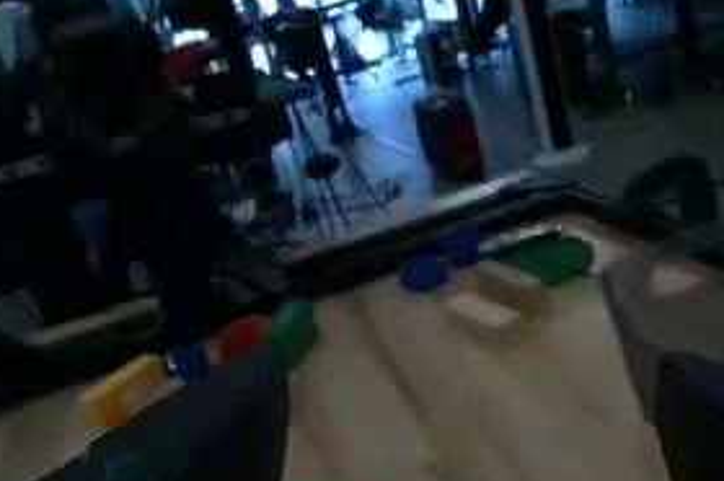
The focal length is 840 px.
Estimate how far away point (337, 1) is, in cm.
469.4
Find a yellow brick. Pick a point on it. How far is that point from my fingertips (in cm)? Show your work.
Where the fingertips would meet: at (485, 378), depth ≈ 10.9 cm
Yellow brick: at (140, 373), depth ≈ 62.2 cm
Forward = object depth - fingertip depth = 62.2 - 10.9 = 51.3 cm
Right of the fingertips ≈ -20.7 cm
Down from the fingertips ≈ 8.4 cm
Straight-line distance = √(forward² + right² + down²) = √(51.3² + (-20.7)² + 8.4²) = 56.0 cm
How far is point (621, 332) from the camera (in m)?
0.445
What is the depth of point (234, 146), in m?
0.591
